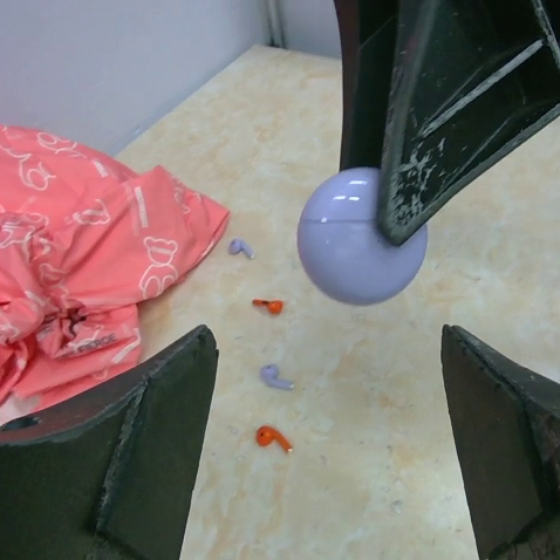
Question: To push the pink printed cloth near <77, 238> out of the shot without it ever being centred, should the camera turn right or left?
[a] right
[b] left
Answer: a

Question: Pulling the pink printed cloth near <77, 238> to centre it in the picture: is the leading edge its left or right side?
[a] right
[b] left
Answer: a

